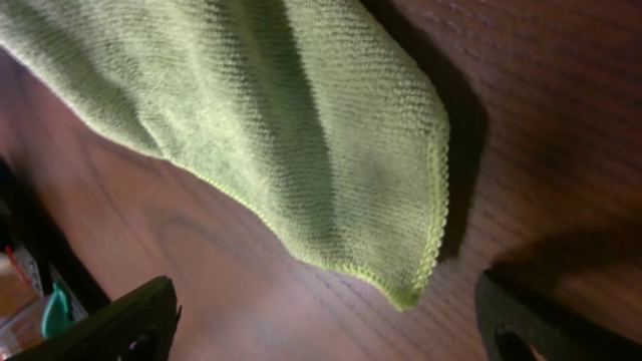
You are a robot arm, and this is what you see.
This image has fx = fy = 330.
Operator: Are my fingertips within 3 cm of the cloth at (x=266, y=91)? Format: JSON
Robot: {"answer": false}
